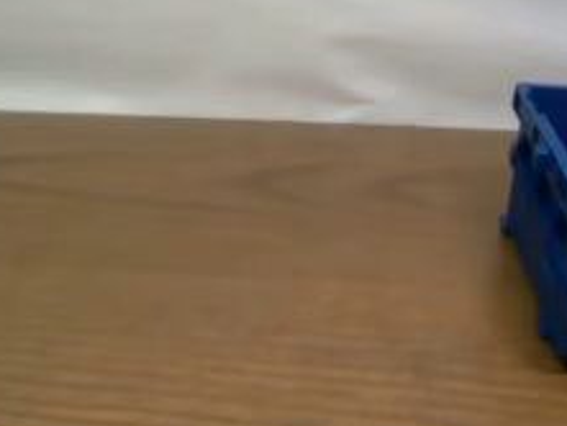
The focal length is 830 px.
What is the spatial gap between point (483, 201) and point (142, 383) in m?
0.257

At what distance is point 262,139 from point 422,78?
4.59 inches

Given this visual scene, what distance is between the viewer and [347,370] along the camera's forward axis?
37.4 cm

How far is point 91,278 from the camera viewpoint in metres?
0.433

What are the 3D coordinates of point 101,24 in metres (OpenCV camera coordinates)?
(-0.122, -0.125, 0.564)

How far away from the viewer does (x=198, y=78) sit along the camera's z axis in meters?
0.581

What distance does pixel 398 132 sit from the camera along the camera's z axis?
605mm

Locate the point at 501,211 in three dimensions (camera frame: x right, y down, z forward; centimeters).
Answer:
(13.3, 0.0, 51.0)

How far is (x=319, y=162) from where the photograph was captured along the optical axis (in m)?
0.560

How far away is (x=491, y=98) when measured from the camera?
581 mm

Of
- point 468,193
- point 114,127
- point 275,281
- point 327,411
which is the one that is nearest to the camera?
point 327,411

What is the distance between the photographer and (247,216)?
0.494 m

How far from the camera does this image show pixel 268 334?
39.5 centimetres

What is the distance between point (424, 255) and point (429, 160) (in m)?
0.125

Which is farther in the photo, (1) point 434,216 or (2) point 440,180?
(2) point 440,180

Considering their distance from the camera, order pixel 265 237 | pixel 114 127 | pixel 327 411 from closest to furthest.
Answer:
pixel 327 411 < pixel 265 237 < pixel 114 127

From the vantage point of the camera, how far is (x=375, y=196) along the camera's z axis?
522mm

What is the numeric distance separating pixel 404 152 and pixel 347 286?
171 millimetres

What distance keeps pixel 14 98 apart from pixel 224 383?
0.325m

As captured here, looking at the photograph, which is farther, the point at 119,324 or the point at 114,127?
the point at 114,127

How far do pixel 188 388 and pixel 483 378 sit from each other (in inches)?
5.20

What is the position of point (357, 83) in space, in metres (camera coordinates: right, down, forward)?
(0.051, -0.088, 0.579)
